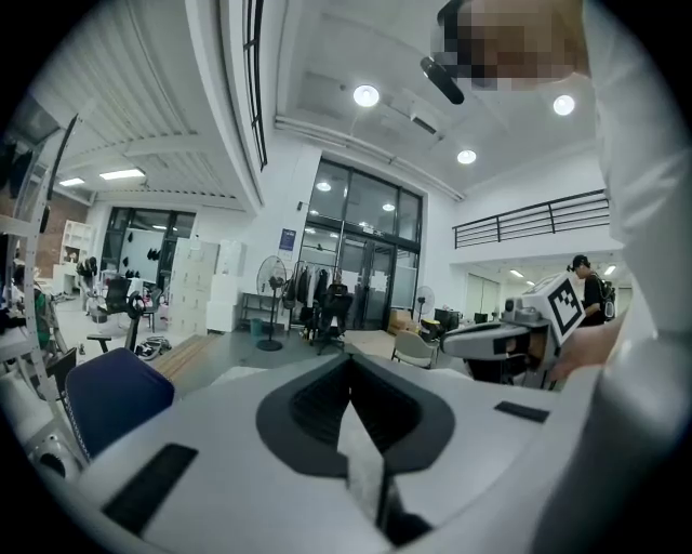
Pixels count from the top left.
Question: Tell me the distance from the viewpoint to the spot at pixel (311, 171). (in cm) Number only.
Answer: 359.2

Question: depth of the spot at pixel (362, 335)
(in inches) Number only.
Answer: 144.6

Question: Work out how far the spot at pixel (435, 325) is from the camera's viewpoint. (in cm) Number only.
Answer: 363.5

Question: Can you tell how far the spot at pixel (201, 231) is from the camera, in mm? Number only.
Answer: 2685

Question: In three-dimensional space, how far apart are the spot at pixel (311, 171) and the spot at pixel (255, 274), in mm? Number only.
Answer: 2797

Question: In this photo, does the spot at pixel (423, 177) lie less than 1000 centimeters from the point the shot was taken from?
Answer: yes

